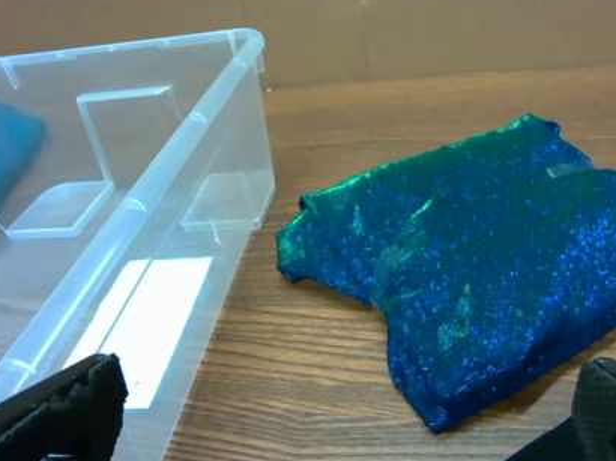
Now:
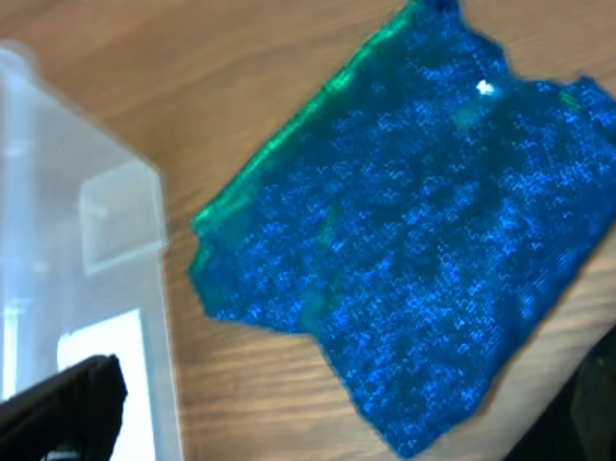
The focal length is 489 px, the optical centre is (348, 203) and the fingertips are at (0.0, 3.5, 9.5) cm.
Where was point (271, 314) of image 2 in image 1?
[340, 274]
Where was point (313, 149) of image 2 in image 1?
[426, 167]
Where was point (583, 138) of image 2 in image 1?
out of view
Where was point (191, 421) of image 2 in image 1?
[215, 354]
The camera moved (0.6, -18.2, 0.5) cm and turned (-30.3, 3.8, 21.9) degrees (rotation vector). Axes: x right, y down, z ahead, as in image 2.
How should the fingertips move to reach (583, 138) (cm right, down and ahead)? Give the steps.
Same point in image 1: out of view, so can't triangulate
Depth by eye: about 27.2 cm
Right of the camera = (x - centre x) * depth / focal length = (583 - 348) * 27.2 / 489 = 13.1 cm
Down from the camera = (y - centre y) * depth / focal length = (138 - 203) * 27.2 / 489 = -3.6 cm
Offset = (right, down, depth) - fingertips = (13.1, -3.6, 27.2) - (0.0, 3.5, 9.5) = (13.1, -7.1, 17.7) cm
Between the fingers? no
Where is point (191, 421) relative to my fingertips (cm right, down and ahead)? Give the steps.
Same point in image 1: (215, 354)
Lens distortion: small
With the camera's turn undone = (215, 354) rotated by (30.3, -3.8, -21.9) degrees = (202, 140)
Shift in y = 140 - 421 = -281 px
Pixels from centre = 140 - 203 = -63 px
Depth = (focal length * move down - pixels from centre * move ahead) / shift = (489 * (-18.2) - (-63) * 0.5) / (-281) = (-8899.8 - (-31.5)) / (-281) = -8868.3 / (-281) = 31.6 cm
Right of the camera = (x - centre x) * depth / focal length = (191 - 348) * 31.6 / 489 = -10.1 cm
Down from the camera = (y - centre y) * depth / focal length = (421 - 203) * 31.6 / 489 = 14.1 cm
Offset = (right, down, depth) - fingertips = (-10.1, 14.1, 31.6) - (0.0, 3.5, 9.5) = (-10.1, 10.6, 22.1) cm
Between the fingers? no
